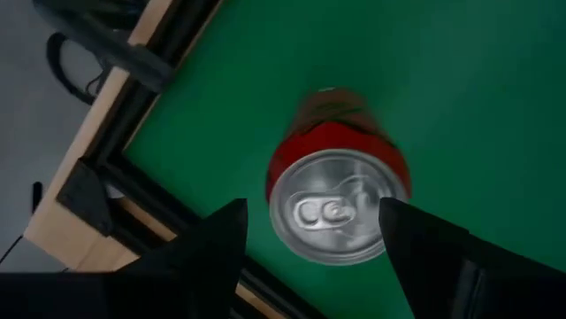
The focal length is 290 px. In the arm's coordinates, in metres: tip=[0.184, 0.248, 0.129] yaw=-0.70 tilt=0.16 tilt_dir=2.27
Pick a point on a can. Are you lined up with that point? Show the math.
Can: pixel (339, 168)
Going straight down, the gripper lands at: (313, 197)
Gap right in the picture: about 0.010 m
Gap up in the picture: about 0.013 m
Picture right, in the arm's axes = (cos(yaw), sin(yaw)) = (cos(-0.70), sin(-0.70)) = (0.765, -0.644)
Picture up, in the arm's axes = (-sin(yaw), cos(yaw)) = (0.644, 0.765)
Move = gap right * picture right + gap up * picture up = 0.010 * (0.765, -0.644) + 0.013 * (0.644, 0.765) = (0.016, 0.004) m
Target = tip + move = (0.184, 0.248) + (0.016, 0.004) = (0.200, 0.252) m
Length of the move = sqrt(0.016^2 + 0.004^2) = 0.016 m
Lined up (within 0.02 m)? 0.016 < 0.02, so yes
